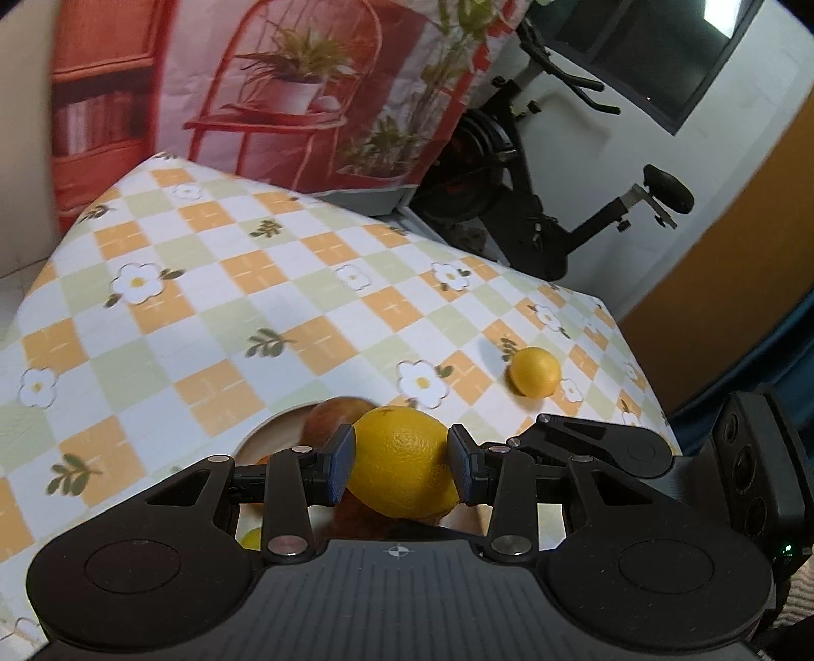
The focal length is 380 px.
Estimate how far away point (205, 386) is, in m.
0.27
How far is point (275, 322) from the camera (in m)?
0.34
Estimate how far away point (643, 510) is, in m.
0.06
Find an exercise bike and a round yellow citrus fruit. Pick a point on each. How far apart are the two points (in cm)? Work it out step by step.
Exercise bike: pixel (462, 186), depth: about 137.5 cm
Round yellow citrus fruit: pixel (400, 476), depth: about 14.5 cm
Gap in the image plane: about 70.4 cm
Depth gap = 137.5 - 14.5 = 123.0 cm
Straight-line distance = sqrt(gap in the image plane^2 + depth gap^2) = sqrt(70.4^2 + 123.0^2) = 141.7 cm
